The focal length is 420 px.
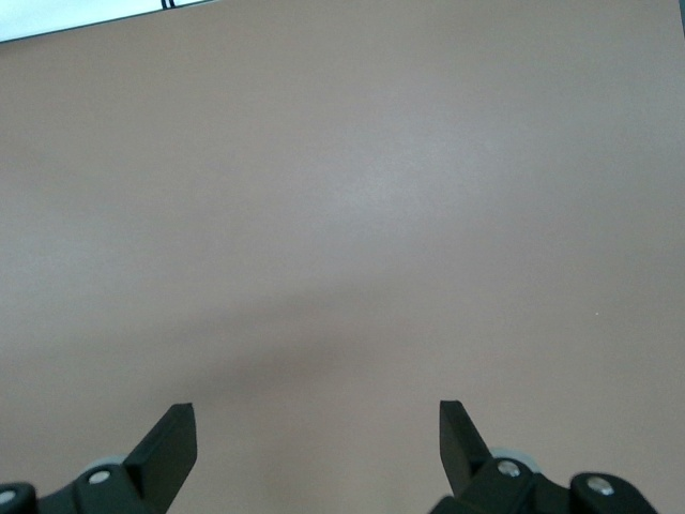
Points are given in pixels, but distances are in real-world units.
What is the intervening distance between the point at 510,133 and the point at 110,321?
0.682m

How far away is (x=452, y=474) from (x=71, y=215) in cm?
69.6

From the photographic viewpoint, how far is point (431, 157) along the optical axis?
62.6 cm

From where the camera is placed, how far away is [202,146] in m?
0.628

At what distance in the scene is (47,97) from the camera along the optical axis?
0.625 m

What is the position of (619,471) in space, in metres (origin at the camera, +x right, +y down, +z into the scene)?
(0.437, 0.340, 0.655)

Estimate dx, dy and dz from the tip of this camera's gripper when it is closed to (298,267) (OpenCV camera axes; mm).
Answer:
(-62, -47, 475)

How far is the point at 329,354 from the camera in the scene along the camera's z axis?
647 millimetres

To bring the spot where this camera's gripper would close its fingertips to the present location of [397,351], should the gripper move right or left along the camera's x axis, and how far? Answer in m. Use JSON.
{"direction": "right", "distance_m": 0.092}

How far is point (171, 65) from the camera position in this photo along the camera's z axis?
2.038 feet

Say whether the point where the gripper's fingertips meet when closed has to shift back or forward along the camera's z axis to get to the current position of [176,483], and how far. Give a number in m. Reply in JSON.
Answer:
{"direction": "back", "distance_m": 0.031}

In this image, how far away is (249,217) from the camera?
635 mm

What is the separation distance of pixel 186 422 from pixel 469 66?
0.634 m

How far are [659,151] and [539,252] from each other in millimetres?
234

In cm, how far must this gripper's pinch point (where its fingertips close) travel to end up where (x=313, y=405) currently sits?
52.0

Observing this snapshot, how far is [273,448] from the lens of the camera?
65.7 cm

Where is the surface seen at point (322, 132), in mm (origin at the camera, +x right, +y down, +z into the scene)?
(-34, -191, 625)

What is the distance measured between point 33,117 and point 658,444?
1100mm

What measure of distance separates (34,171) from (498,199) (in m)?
0.713

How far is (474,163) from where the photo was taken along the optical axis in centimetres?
62.6

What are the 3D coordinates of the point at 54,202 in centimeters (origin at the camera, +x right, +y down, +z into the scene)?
(-45.0, -8.6, 63.4)

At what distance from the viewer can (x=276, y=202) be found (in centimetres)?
63.3
